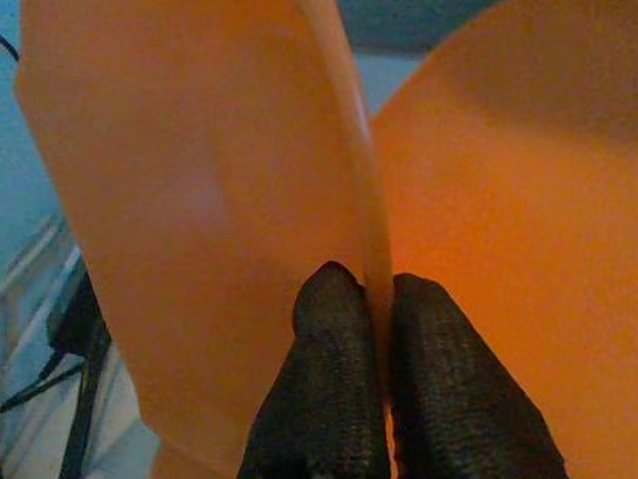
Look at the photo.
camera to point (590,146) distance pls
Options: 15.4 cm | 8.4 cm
15.4 cm

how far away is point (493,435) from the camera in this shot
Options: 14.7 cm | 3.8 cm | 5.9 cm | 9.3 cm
5.9 cm

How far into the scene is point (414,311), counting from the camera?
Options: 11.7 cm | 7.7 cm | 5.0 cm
7.7 cm

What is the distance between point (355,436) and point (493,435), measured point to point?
1.5 cm

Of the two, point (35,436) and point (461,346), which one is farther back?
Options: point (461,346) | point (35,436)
point (35,436)

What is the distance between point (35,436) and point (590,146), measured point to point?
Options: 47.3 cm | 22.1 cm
47.3 cm

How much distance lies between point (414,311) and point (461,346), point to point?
0.9 cm

